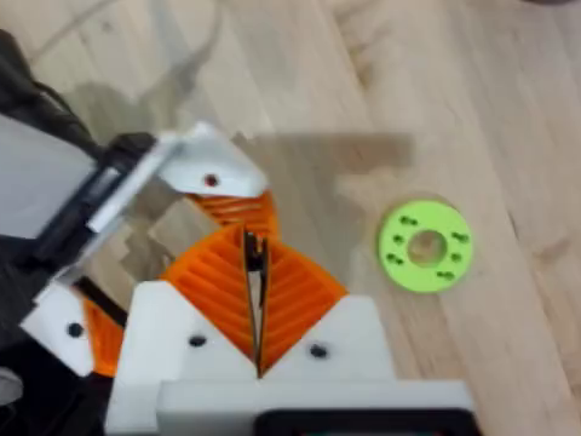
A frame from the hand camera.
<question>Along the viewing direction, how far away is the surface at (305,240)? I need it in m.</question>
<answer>0.444 meters</answer>
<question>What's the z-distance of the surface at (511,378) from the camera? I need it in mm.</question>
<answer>479 millimeters</answer>
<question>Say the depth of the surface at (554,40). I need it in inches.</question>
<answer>16.5 inches</answer>
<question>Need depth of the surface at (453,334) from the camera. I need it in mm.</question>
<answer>468 millimeters</answer>
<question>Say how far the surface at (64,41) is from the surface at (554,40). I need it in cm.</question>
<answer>45.3 centimeters</answer>
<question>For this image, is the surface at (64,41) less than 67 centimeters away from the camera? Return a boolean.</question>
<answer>True</answer>
